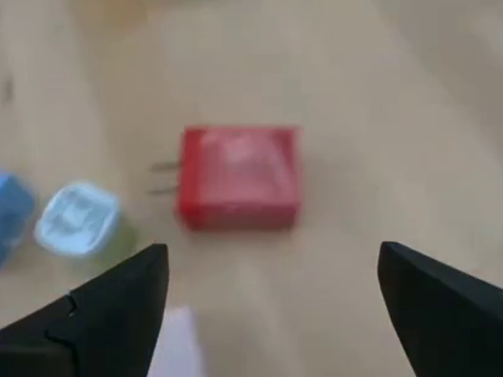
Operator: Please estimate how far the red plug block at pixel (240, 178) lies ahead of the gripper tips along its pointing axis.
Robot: Moving straight along its axis, the tool tip reaches the level of the red plug block at pixel (240, 178) after 0.076 m.
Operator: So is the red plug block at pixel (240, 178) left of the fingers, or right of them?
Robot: The side of the gripper that the red plug block at pixel (240, 178) is on is the left.
